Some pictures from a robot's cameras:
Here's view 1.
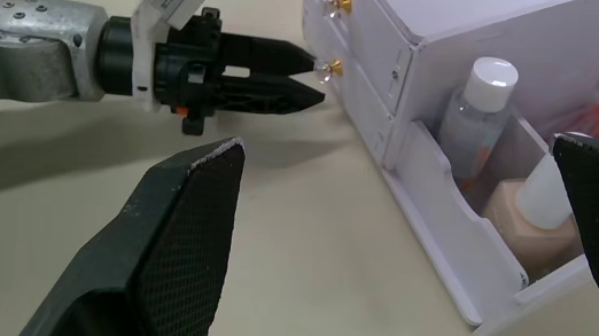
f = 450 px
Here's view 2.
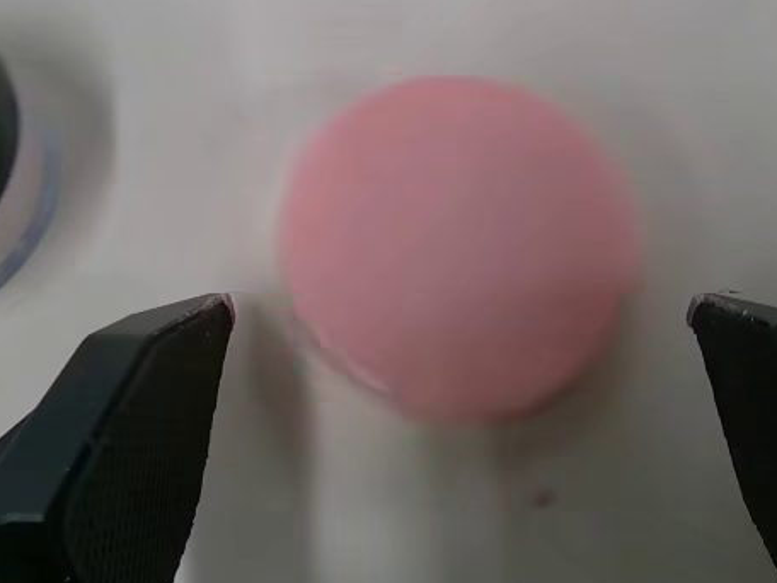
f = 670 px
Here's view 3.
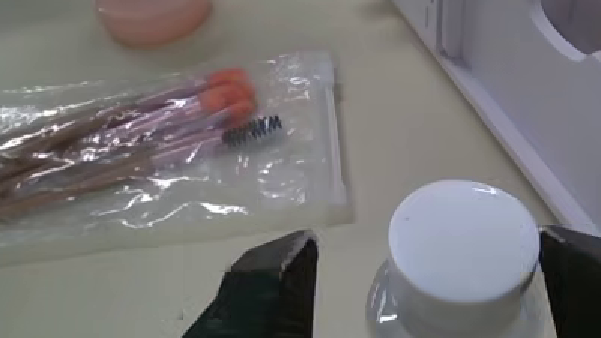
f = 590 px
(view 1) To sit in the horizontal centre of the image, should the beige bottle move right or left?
left
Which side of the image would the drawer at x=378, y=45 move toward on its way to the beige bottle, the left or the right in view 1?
right
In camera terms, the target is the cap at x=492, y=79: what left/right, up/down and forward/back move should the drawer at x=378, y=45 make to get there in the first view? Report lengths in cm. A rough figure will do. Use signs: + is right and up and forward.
[+6, -2, -4]
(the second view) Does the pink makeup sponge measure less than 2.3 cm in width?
No
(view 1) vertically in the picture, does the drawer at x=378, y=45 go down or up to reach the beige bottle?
down
